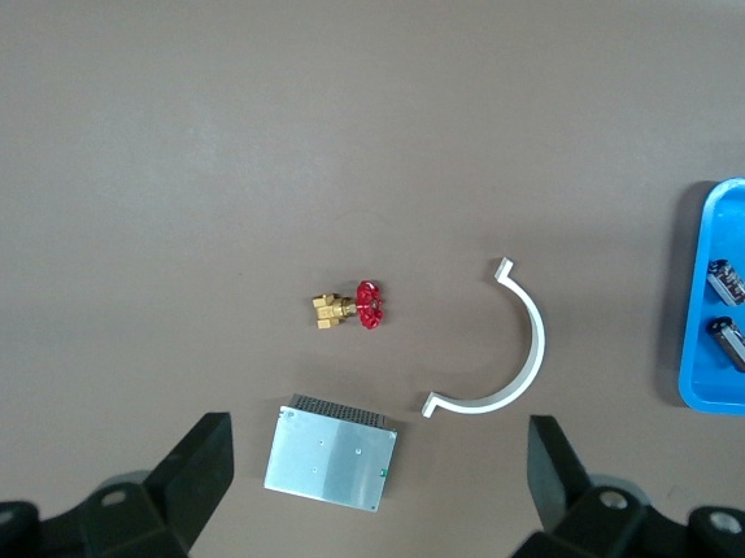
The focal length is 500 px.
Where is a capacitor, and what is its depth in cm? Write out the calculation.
Location: (731, 283)
Opposite edges: (711, 262), (742, 303)
Size in the image = sqrt((742 - 711)^2 + (303 - 262)^2) = 51 px
Physical size: about 5.6 cm
Depth = focal length * physical size / size in the image = 500 * 5.6 / 51 = 54.9 cm
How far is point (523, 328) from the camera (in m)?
0.578
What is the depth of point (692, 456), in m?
0.599
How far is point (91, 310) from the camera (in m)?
0.567
